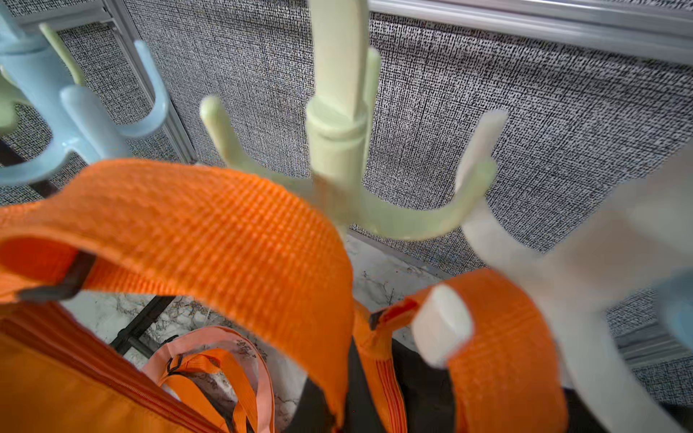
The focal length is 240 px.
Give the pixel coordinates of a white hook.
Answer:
(441, 322)

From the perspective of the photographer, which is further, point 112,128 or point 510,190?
point 510,190

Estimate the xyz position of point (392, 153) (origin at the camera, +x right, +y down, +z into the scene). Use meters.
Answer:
(0.106, -0.104, 0.470)

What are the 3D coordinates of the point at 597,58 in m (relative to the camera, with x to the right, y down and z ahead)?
(0.281, -0.153, 0.261)

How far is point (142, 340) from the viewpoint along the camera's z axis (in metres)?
0.476

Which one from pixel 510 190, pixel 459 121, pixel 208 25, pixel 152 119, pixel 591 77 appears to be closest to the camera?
pixel 152 119

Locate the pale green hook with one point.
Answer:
[338,150]

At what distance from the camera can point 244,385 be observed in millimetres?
416

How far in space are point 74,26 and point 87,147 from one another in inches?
27.01

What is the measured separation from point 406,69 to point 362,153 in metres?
0.344

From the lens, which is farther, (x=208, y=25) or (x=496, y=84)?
(x=208, y=25)

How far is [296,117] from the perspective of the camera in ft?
1.730

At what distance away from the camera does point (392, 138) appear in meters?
0.448

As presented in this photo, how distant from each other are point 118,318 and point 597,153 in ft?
2.835

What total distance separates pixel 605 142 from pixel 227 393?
26.24 inches

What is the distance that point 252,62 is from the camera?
0.486 meters

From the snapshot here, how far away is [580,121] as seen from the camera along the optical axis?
0.998ft

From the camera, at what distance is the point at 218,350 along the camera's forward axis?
447 mm

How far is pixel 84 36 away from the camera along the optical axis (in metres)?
0.528
